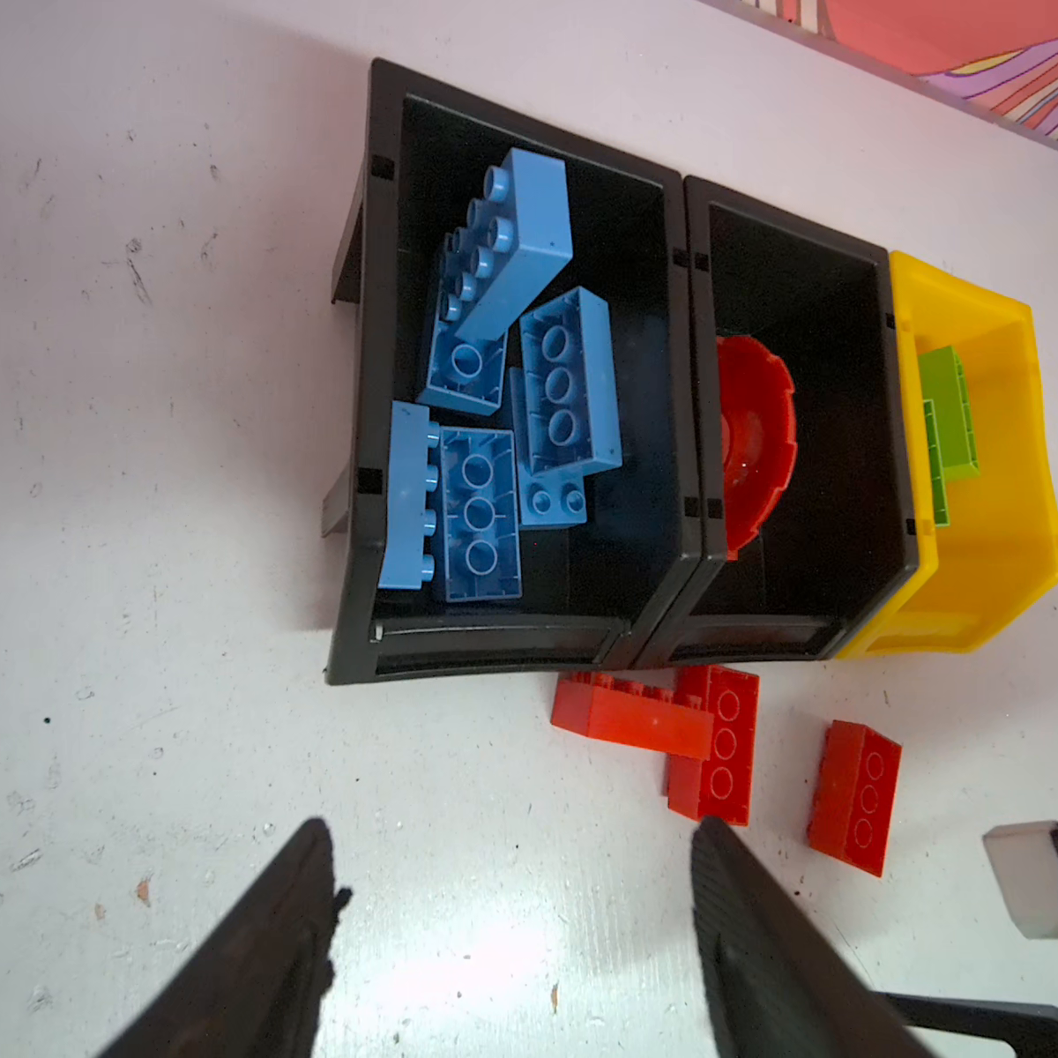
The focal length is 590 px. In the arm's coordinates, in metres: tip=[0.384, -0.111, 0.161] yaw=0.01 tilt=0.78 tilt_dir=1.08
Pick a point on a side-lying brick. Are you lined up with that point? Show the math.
Side-lying brick: at (634, 724)
Spot straight below the gripper: (345, 734)
Offset right in the image ≈ 0.111 m
Offset up in the image ≈ 0.001 m
Image right, in the arm's axes = (cos(yaw), sin(yaw)) = (cos(0.01), sin(0.01)) = (1.000, 0.010)
Image up, in the arm's axes = (-sin(yaw), cos(yaw)) = (-0.010, 1.000)
Move = offset right * image right + offset up * image up = 0.111 * (1.000, 0.010) + 0.001 * (-0.010, 1.000) = (0.111, 0.002) m
New position = tip + move = (0.384, -0.111) + (0.111, 0.002) = (0.495, -0.109) m
Length of the move = sqrt(0.111^2 + 0.002^2) = 0.111 m
Lined up (within 0.02 m)? 0.111 >= 0.02, so no
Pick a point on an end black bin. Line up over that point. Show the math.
End black bin: at (487, 640)
Spot straight below the gripper: (345, 734)
Offset right in the image ≈ 0.041 m
Offset up in the image ≈ 0.033 m
Image right, in the arm's axes = (cos(yaw), sin(yaw)) = (cos(0.01), sin(0.01)) = (1.000, 0.010)
Image up, in the arm's axes = (-sin(yaw), cos(yaw)) = (-0.010, 1.000)
Move = offset right * image right + offset up * image up = 0.041 * (1.000, 0.010) + 0.033 * (-0.010, 1.000) = (0.041, 0.033) m
New position = tip + move = (0.384, -0.111) + (0.041, 0.033) = (0.425, -0.078) m
Length of the move = sqrt(0.041^2 + 0.033^2) = 0.053 m
Lined up already (within 0.02 m)? 0.053 >= 0.02, so no
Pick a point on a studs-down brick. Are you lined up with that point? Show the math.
Studs-down brick: at (725, 742)
Spot straight below the gripper: (345, 734)
Offset right in the image ≈ 0.170 m
Offset up in the image ≈ -0.012 m
Image right, in the arm's axes = (cos(yaw), sin(yaw)) = (cos(0.01), sin(0.01)) = (1.000, 0.010)
Image up, in the arm's axes = (-sin(yaw), cos(yaw)) = (-0.010, 1.000)
Move = offset right * image right + offset up * image up = 0.170 * (1.000, 0.010) + (-0.012) * (-0.010, 1.000) = (0.170, -0.010) m
New position = tip + move = (0.384, -0.111) + (0.170, -0.010) = (0.554, -0.121) m
Length of the move = sqrt(0.170^2 + (-0.010)^2) = 0.170 m
Lined up (within 0.02 m)? 0.170 >= 0.02, so no
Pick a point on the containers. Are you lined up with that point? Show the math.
Containers: at (670, 632)
Spot straight below the gripper: (345, 734)
Offset right in the image ≈ 0.115 m
Offset up in the image ≈ 0.035 m
Image right, in the arm's axes = (cos(yaw), sin(yaw)) = (cos(0.01), sin(0.01)) = (1.000, 0.010)
Image up, in the arm's axes = (-sin(yaw), cos(yaw)) = (-0.010, 1.000)
Move = offset right * image right + offset up * image up = 0.115 * (1.000, 0.010) + 0.035 * (-0.010, 1.000) = (0.115, 0.036) m
New position = tip + move = (0.384, -0.111) + (0.115, 0.036) = (0.499, -0.075) m
Length of the move = sqrt(0.115^2 + 0.036^2) = 0.121 m
Lined up (within 0.02 m)? 0.121 >= 0.02, so no
